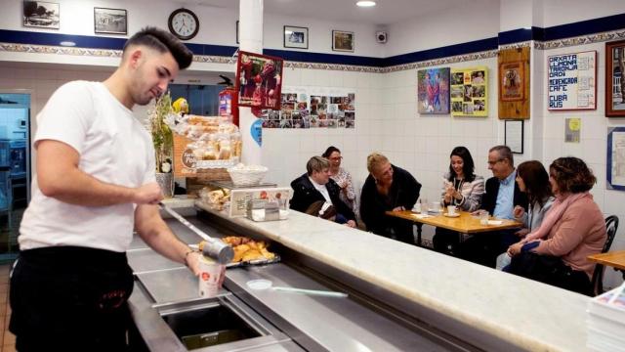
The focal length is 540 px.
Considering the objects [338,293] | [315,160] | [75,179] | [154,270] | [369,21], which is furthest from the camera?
[369,21]

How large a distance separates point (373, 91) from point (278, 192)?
5.15 metres

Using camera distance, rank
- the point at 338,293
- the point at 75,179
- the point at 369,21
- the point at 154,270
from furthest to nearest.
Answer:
the point at 369,21
the point at 154,270
the point at 338,293
the point at 75,179

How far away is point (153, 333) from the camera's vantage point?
2.08 meters

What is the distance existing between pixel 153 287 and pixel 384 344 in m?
1.27

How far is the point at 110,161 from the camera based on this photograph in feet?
5.43

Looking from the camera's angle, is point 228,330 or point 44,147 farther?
point 228,330

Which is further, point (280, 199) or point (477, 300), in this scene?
point (280, 199)

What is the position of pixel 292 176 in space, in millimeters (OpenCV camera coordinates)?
(-272, 7, 7332)

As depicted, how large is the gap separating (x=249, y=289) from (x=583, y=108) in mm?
4185

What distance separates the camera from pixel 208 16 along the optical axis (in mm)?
6680

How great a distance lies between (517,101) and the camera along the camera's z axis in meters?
5.65

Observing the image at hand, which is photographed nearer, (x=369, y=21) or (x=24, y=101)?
(x=24, y=101)

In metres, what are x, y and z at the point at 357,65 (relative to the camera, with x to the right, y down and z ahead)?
(0.65, -1.58, 7.70)

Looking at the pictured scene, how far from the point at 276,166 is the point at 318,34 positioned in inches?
74.4

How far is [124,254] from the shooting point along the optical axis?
1807 millimetres

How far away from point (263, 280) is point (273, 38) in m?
5.09

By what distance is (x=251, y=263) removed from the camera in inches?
110

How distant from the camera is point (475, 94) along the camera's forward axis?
6.44 m

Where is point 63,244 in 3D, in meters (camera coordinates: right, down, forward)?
(-0.73, 0.20, 1.60)

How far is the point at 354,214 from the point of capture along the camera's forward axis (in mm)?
6336

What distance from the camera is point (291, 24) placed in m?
7.18

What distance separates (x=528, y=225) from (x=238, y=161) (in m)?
2.86
